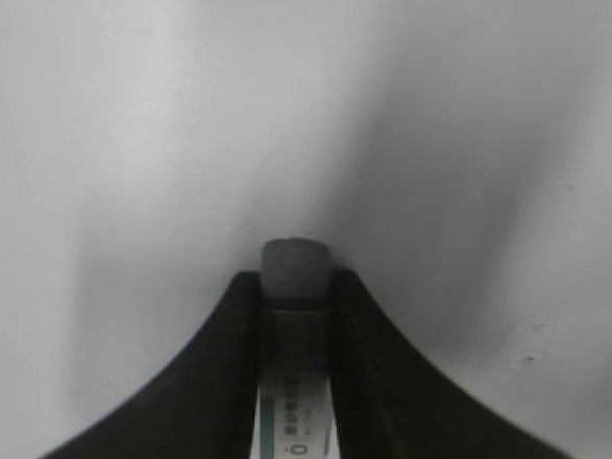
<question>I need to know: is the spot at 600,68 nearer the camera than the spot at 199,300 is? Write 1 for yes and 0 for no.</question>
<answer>1</answer>
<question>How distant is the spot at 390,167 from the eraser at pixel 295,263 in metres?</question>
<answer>approx. 0.028 m</answer>
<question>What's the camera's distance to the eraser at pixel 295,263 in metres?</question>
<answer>approx. 0.109 m</answer>
